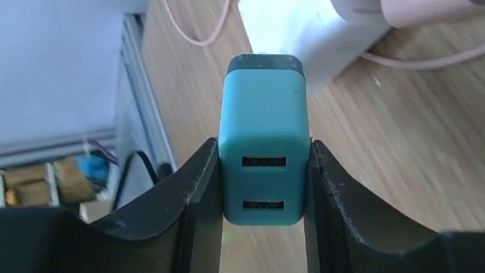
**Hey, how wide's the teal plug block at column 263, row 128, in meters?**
About 0.026 m

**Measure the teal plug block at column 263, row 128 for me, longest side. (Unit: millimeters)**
About 54 mm

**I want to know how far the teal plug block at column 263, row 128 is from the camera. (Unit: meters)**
About 0.118 m

